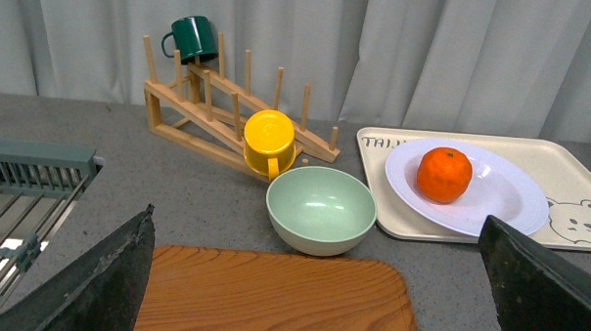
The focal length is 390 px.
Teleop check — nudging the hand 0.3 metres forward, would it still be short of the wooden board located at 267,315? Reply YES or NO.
NO
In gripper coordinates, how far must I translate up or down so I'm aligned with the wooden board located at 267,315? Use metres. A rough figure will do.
down: 0.27
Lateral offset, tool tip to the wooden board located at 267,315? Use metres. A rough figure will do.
left: 0.02
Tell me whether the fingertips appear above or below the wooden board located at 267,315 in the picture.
above
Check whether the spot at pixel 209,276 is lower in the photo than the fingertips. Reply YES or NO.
YES
